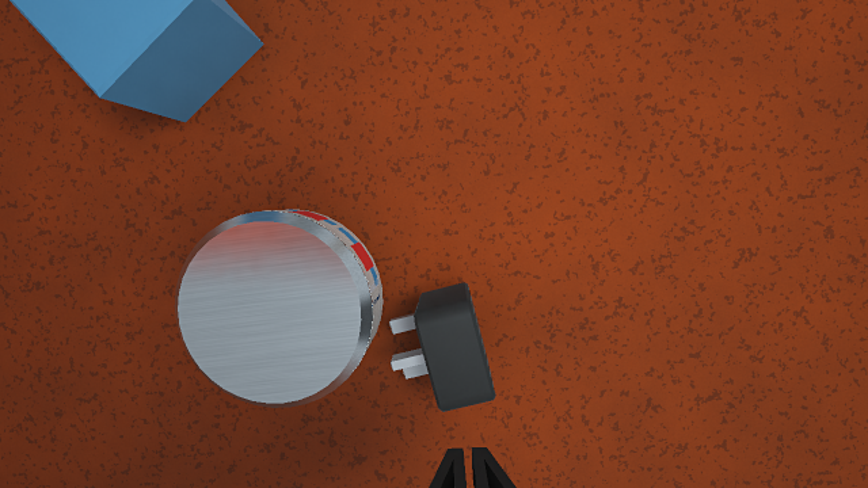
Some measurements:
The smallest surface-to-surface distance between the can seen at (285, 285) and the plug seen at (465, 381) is 5 millimetres.
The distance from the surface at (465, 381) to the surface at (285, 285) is 82 millimetres.
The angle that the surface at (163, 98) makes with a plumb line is 0°.
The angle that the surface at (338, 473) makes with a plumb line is 90°.
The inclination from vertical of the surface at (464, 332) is 90°.
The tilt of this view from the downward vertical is 6°.
